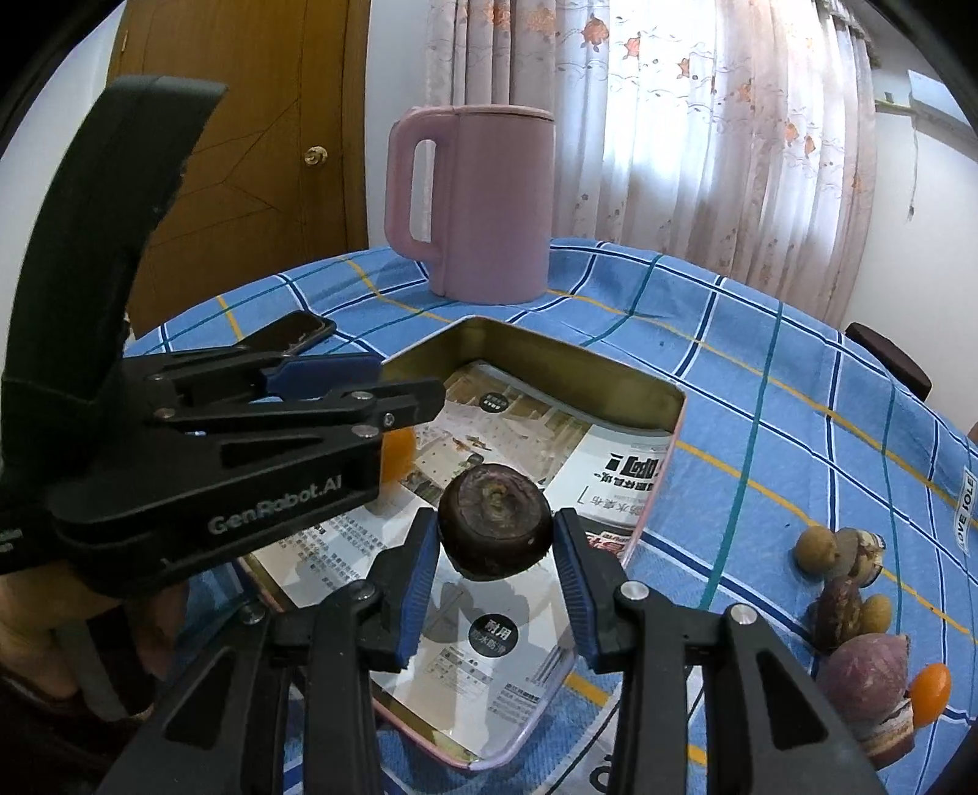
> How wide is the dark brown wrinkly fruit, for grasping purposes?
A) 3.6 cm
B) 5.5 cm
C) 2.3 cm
A
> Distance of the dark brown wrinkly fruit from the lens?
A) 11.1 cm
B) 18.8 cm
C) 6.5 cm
A
